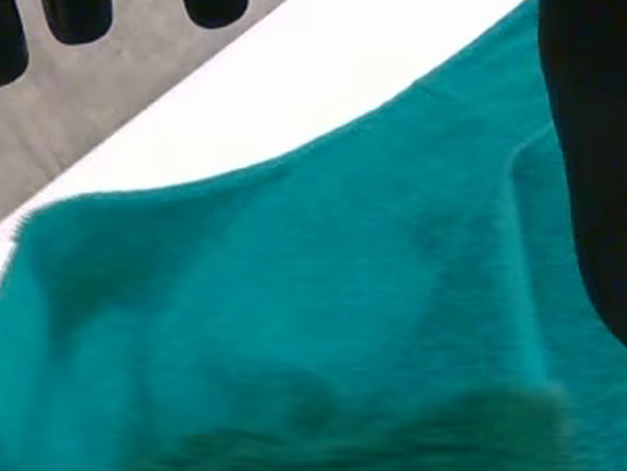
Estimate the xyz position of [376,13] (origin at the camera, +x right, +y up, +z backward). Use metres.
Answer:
(0.045, 0.163, -0.619)

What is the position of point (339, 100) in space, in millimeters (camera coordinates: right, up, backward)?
(15, 81, -504)

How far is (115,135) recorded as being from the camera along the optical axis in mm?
712

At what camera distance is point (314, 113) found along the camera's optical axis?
0.507m

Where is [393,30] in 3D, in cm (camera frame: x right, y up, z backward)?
(5.2, 13.8, -56.6)

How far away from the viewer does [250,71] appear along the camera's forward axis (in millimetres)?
660

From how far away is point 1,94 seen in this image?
66.5 centimetres

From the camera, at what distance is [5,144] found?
2.207 ft

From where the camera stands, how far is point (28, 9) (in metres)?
0.670

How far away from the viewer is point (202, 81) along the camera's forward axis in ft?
2.353

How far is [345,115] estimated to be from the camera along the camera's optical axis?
0.478 m

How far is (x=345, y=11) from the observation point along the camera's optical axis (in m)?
0.669
